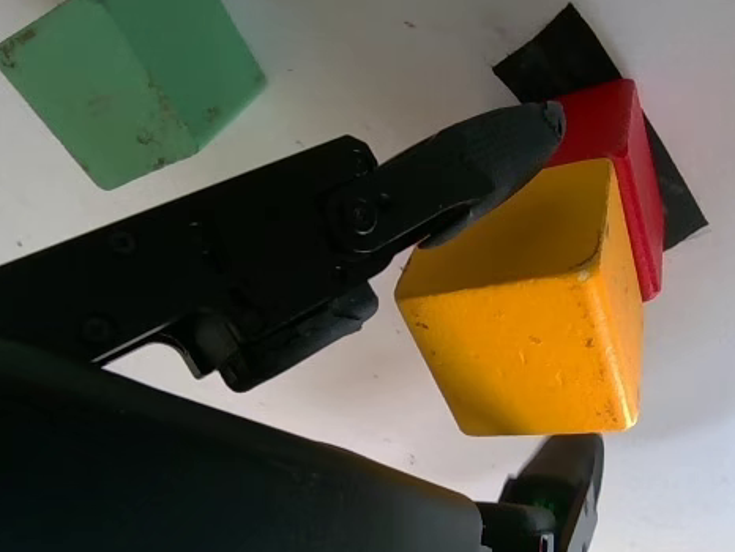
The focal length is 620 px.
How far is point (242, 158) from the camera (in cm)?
23.7
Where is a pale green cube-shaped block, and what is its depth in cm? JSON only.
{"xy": [128, 67], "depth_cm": 16.6}
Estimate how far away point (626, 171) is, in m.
0.155
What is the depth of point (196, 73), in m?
0.182
